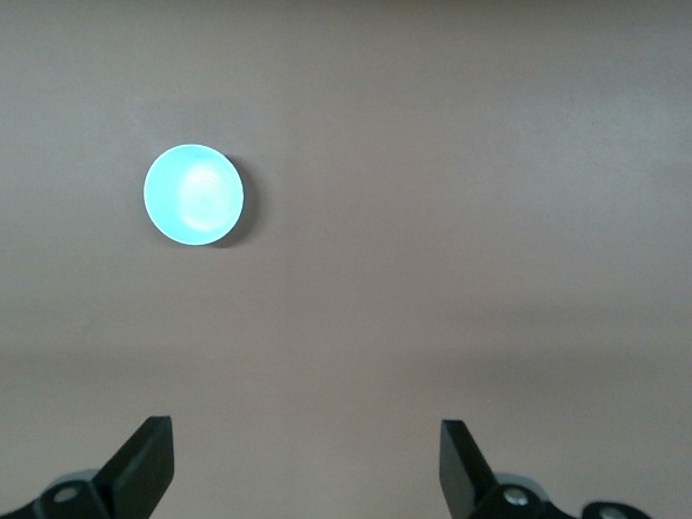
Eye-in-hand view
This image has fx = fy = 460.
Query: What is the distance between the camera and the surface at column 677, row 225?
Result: 59.0 cm
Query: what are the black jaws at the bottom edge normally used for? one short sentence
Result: They're used to grip and pick up objects.
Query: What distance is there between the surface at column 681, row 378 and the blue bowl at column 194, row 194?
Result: 69.1 cm
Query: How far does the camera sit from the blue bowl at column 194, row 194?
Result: 58.0 cm
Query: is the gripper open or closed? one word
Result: Open
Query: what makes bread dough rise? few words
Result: Gas from the yeast
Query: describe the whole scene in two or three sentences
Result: A round, pale cyan item that looks like a small bowl sits on a plain greyish-beige surface, toward the upper left. Two black pieces with round screw heads poke in at the bottom corners. The rest of the surface is empty.
